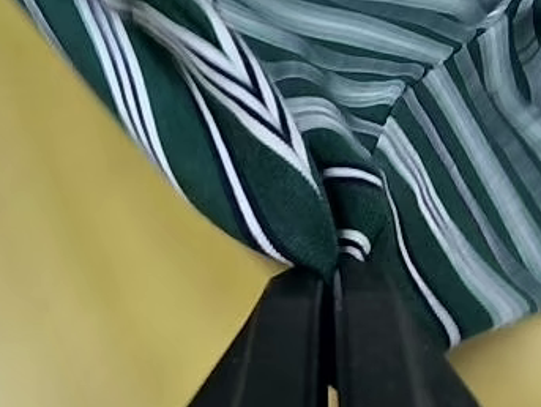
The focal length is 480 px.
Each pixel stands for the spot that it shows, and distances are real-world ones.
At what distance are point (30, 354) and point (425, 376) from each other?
125 mm

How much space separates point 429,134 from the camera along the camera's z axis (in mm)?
176

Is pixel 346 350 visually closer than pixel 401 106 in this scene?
Yes

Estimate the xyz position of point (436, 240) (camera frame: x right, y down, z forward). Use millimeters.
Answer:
(54, 12, 151)

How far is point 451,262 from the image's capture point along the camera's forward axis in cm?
14.7

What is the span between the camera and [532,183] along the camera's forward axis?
0.542 ft

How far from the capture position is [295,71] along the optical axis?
0.184 m

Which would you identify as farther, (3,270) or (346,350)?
(3,270)

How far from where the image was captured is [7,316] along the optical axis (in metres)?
0.154

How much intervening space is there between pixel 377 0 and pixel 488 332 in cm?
16.4

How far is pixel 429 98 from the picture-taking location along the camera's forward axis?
0.187 metres

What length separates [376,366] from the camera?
2.52 inches

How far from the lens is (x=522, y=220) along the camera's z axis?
0.156 metres

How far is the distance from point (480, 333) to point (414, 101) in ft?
0.311

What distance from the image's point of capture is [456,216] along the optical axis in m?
0.156

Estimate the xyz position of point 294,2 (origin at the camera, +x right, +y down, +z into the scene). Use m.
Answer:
(0.011, -0.092, 0.223)

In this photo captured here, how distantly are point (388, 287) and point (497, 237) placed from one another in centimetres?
9.2

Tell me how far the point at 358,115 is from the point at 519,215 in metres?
0.068

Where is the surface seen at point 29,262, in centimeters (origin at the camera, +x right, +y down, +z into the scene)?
(-7.4, 1.9, 16.2)
